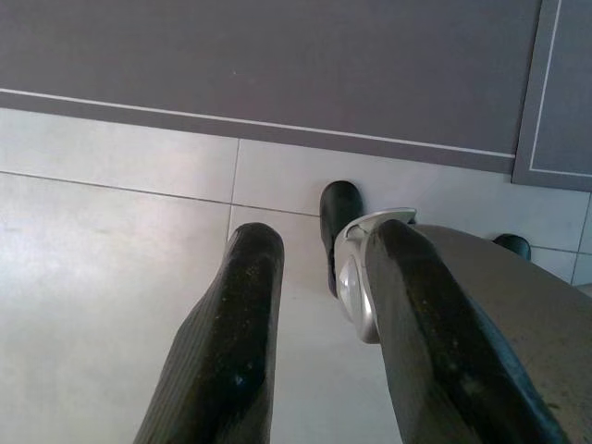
the point at (x=48, y=134) depth estimate:
60.7 centimetres.
camera distance difference the point at (x=45, y=380) vs the point at (x=337, y=118):
9.0 centimetres.
the point at (x=97, y=136) depth (from camera):
60.8 centimetres.
lens-to-point at (x=78, y=426) distance:
66.6 centimetres.
the point at (x=37, y=296) depth estimate:
64.7 centimetres.
